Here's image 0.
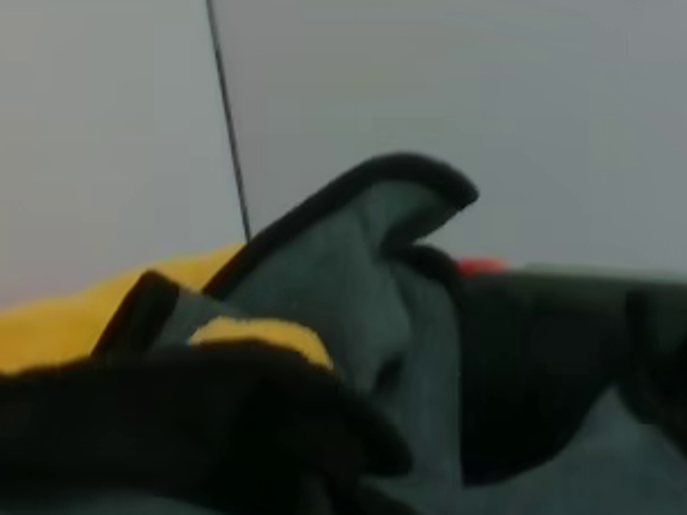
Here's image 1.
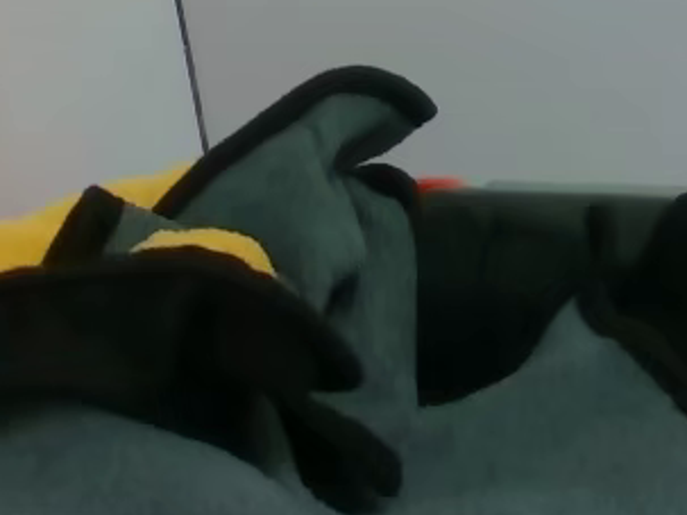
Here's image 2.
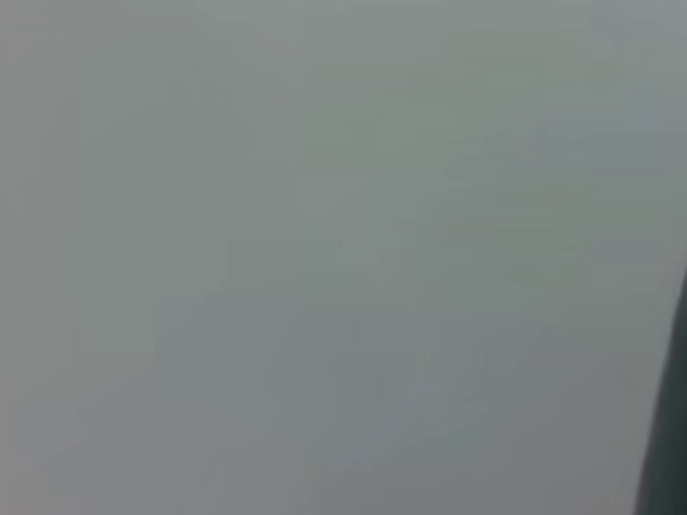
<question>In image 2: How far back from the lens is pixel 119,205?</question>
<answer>In camera coordinates, pixel 119,205 has a depth of 49.0 centimeters.</answer>
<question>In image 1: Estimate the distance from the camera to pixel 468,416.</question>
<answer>Measured from the camera, pixel 468,416 is 32.8 centimeters away.</answer>
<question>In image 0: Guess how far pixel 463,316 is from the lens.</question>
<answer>The distance from the camera to pixel 463,316 is 43.6 centimeters.</answer>
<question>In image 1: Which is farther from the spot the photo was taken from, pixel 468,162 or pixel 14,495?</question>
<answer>Checking pixel 468,162 against pixel 14,495, the farther from the camera turns out to be pixel 468,162.</answer>
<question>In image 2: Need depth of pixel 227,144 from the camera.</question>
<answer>The camera sees pixel 227,144 at a depth of 50.2 centimeters.</answer>
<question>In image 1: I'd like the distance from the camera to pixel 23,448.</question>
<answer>By my estimate, pixel 23,448 is 25.3 centimeters from the camera.</answer>
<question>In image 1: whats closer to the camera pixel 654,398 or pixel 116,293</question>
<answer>In the comparison between pixel 654,398 and pixel 116,293, the closer to the camera is pixel 116,293.</answer>
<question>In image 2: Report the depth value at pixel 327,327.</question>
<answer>Pixel 327,327 is at a depth of 50.1 centimeters.</answer>
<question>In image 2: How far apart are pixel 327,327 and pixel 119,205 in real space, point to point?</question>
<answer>The distance separating pixel 327,327 and pixel 119,205 is roughly 8.7 centimeters.</answer>
